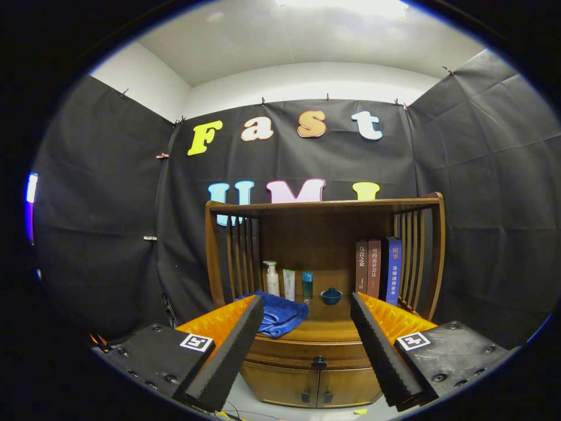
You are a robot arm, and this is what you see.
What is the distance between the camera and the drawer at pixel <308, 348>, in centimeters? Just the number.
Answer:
34.1
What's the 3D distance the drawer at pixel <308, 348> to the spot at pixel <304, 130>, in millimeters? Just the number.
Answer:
1287
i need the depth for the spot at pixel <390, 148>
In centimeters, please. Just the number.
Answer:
103.5
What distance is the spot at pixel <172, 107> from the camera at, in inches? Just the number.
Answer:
52.7
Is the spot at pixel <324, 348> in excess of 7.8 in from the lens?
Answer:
Yes
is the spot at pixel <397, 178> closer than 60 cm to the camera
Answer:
No
